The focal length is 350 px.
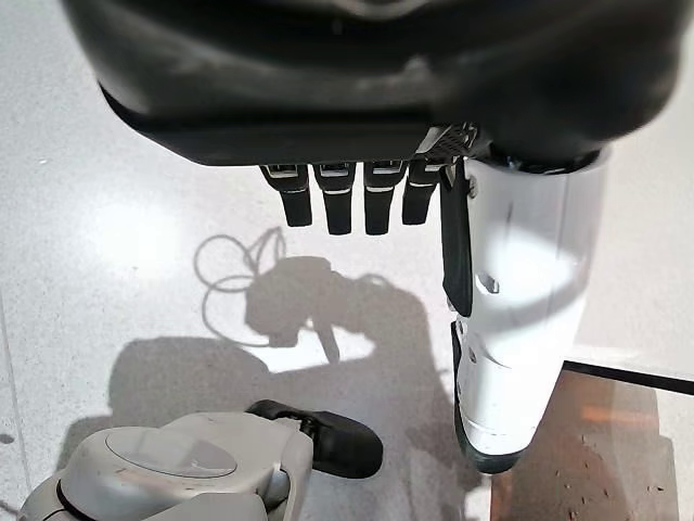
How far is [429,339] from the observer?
0.529 m

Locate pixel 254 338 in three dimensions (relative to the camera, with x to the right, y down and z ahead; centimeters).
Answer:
(-14.1, 11.5, 48.4)

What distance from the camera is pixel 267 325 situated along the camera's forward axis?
0.493m

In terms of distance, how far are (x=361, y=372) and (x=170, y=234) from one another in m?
0.336

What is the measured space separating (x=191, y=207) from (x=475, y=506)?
56.9 cm

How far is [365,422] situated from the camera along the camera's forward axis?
1.556ft

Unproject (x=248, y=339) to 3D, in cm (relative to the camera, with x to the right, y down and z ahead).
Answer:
(-14.8, 11.6, 48.3)

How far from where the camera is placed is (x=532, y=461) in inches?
18.99

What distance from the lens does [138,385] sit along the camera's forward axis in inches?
17.40

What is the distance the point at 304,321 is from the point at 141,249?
0.817 ft

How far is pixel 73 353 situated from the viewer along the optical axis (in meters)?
0.441

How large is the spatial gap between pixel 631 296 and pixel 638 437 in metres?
0.222

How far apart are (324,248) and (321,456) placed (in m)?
0.280

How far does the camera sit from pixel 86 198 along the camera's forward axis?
0.502 m

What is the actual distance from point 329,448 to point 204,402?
17.1 centimetres

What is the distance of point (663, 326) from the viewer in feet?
1.947

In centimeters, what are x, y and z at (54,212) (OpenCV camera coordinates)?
(-42.1, -5.9, 48.9)

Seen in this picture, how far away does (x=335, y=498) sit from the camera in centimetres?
44.0
